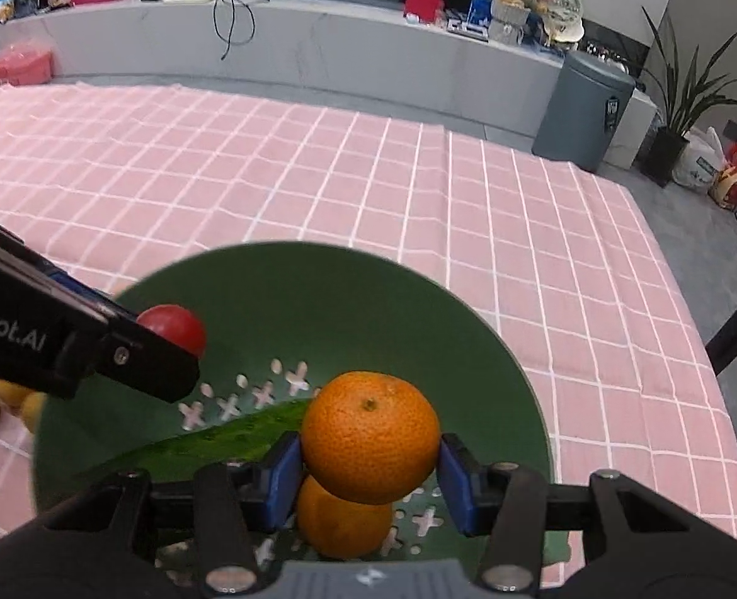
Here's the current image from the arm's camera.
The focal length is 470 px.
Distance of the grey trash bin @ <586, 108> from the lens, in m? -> Roughly 1.270m.
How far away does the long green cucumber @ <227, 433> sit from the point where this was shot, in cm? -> Roughly 17.6cm.
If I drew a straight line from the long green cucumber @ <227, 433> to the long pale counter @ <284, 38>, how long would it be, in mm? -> Roughly 1653mm.
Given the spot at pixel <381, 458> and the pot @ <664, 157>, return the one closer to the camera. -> The spot at pixel <381, 458>.
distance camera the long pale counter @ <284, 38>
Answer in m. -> Roughly 1.479m.
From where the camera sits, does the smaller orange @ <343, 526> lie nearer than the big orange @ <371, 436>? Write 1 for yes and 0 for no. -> 0
